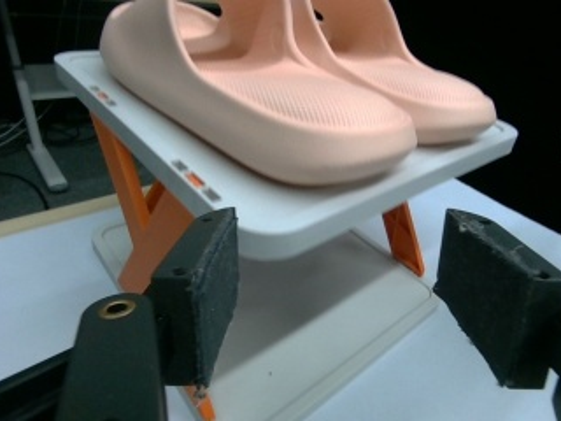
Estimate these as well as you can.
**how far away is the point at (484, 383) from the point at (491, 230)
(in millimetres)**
Close to 269 millimetres.

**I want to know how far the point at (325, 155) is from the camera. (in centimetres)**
I'd say 15.0 centimetres.

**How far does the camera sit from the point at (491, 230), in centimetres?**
8.4 centimetres from the camera.

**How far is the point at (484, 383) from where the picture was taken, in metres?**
It's about 0.289 metres away.

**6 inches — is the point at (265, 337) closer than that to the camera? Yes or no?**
No

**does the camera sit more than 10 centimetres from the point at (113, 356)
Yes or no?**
No

